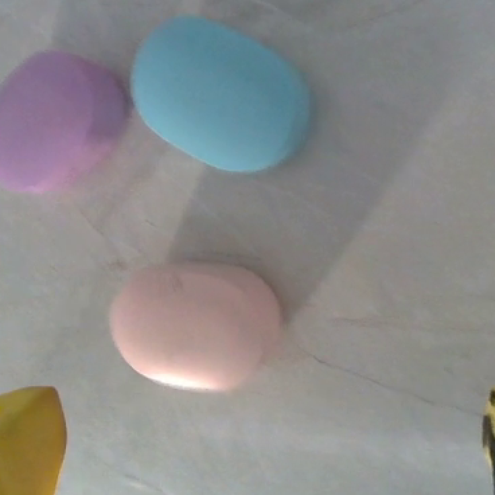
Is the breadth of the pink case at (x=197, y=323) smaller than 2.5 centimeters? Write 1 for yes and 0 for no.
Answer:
0
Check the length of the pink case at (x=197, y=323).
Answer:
6.2 centimeters
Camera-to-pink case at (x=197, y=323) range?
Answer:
17.3 centimeters
